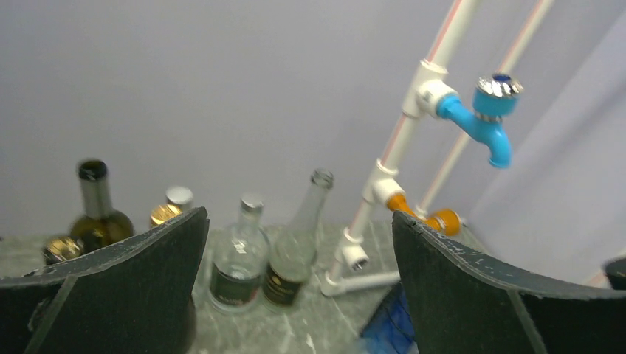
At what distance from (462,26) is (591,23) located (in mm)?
594

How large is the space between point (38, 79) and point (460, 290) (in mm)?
588

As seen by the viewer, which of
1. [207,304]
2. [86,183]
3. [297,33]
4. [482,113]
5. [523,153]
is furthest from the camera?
[523,153]

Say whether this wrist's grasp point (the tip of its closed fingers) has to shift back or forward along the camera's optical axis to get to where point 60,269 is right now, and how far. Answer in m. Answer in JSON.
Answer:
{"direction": "back", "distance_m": 0.072}

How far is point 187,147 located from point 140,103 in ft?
0.357

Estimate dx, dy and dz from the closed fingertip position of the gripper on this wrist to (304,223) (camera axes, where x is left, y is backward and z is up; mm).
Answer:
(6, -337, -50)

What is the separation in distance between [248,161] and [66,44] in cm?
33.2

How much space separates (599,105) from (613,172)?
15.6 cm

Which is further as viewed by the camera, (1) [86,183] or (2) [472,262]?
(1) [86,183]

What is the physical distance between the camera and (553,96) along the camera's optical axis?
31.46 inches

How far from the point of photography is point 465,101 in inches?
28.22

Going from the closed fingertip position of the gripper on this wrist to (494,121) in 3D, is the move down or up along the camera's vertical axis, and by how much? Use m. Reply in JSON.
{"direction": "up", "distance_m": 0.073}

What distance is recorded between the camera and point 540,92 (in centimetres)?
77.6

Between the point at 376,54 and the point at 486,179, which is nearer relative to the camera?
the point at 376,54

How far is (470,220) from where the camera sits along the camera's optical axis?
1.024 metres

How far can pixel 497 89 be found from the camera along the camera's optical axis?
28.6 cm

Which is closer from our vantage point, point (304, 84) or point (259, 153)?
point (304, 84)

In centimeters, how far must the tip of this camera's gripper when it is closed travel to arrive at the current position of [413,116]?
30.0

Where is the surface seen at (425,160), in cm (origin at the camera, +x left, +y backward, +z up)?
(-28.6, -80.3, 4.7)

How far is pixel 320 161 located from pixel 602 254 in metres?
0.669

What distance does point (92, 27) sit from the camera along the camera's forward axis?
43.0cm

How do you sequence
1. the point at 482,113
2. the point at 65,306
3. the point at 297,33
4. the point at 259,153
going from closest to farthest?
the point at 65,306, the point at 482,113, the point at 297,33, the point at 259,153

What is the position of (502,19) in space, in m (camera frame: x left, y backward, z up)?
(-0.372, -0.616, 0.312)

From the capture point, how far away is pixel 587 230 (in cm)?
73.5

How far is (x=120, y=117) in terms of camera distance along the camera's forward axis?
0.515 meters

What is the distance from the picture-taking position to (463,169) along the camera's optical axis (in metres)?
0.871

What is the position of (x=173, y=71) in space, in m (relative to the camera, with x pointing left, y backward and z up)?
(0.217, -0.497, 0.169)
